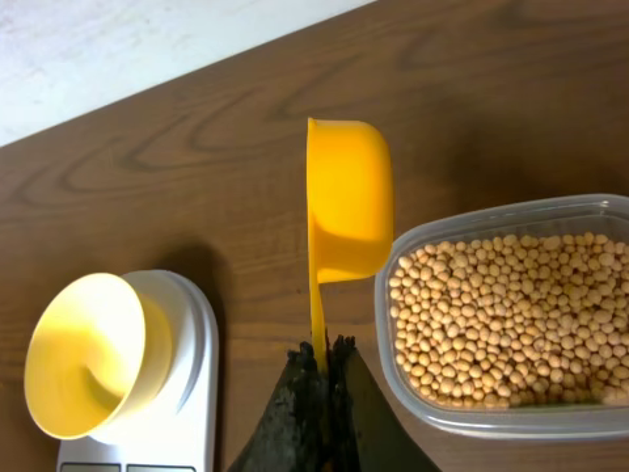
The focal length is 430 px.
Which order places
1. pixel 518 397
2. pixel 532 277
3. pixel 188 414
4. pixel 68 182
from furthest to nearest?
1. pixel 68 182
2. pixel 188 414
3. pixel 532 277
4. pixel 518 397

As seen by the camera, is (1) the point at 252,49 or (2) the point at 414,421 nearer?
(2) the point at 414,421

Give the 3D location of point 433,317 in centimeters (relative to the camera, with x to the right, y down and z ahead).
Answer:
(6.8, 4.7, 24.4)

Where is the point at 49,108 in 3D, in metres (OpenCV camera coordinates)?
(-0.354, -0.171, 0.560)

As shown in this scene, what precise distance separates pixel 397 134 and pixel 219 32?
0.243 m

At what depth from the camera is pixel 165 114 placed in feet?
1.661

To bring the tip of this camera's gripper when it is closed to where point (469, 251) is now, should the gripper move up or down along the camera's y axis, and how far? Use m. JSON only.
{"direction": "up", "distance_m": 0.025}

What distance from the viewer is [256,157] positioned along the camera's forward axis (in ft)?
1.404

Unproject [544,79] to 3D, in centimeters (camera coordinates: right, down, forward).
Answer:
(18.7, -12.7, 34.2)

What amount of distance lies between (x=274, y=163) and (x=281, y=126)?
0.042 meters

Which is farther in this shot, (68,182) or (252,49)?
(68,182)

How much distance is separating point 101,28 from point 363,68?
287 millimetres

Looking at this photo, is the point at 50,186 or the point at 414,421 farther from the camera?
the point at 50,186

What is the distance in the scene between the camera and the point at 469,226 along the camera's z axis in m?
0.252

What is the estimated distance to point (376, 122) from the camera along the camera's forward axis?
0.388 m

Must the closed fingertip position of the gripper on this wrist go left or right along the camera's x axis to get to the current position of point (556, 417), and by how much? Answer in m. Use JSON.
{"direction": "right", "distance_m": 0.116}

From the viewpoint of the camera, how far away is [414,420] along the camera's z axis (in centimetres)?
29.0

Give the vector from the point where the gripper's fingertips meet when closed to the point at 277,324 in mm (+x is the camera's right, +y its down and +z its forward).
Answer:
(-30, 39, 259)

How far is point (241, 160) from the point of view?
0.433m

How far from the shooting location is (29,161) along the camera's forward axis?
58.8 centimetres

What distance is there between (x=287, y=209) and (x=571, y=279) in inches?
9.15

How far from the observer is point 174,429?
330 millimetres

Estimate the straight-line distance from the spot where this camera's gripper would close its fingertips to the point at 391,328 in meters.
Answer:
0.160

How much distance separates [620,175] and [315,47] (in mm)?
308

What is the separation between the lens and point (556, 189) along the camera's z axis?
30.8 cm

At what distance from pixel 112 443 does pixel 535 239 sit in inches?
13.99

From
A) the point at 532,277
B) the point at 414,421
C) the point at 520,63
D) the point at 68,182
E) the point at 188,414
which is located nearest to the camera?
the point at 532,277
